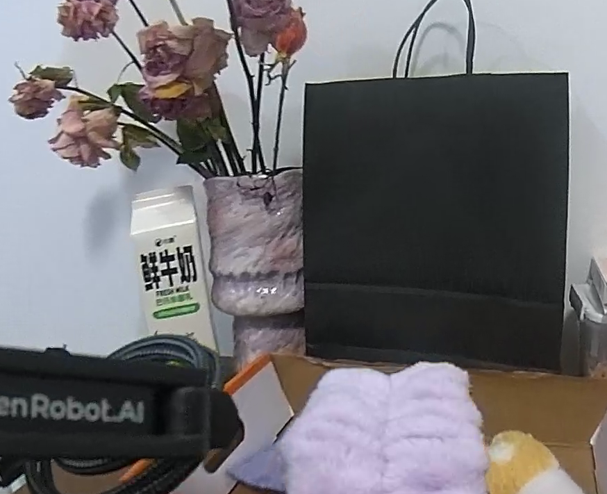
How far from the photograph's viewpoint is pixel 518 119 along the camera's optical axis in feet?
1.302

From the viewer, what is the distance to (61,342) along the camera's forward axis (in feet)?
2.956

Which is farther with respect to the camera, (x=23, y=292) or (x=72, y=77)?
(x=23, y=292)

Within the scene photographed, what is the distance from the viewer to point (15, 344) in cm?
98.0

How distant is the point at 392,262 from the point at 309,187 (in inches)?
4.29

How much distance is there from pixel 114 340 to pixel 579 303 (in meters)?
0.711

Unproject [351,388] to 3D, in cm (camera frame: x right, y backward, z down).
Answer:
(1.3, -13.8, 3.9)

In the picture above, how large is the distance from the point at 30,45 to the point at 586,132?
2.947ft

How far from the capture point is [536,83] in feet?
1.253

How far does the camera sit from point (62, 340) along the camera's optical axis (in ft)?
2.937

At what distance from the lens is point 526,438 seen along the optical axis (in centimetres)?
31.2

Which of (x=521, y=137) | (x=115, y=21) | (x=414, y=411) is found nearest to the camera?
(x=414, y=411)

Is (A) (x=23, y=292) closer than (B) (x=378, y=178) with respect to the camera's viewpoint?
No

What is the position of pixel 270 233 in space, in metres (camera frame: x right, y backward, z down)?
(-0.033, -0.518, -0.014)

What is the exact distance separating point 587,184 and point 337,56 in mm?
311

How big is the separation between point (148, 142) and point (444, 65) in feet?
1.054

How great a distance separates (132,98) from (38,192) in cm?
41.5

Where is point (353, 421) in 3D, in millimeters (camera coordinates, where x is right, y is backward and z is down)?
(12, -124, 43)

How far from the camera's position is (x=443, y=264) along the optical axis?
0.455 metres

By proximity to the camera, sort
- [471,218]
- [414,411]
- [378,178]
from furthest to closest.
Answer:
[378,178] → [471,218] → [414,411]

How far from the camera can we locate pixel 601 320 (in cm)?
37.3

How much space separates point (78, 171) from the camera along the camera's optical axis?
0.795 m
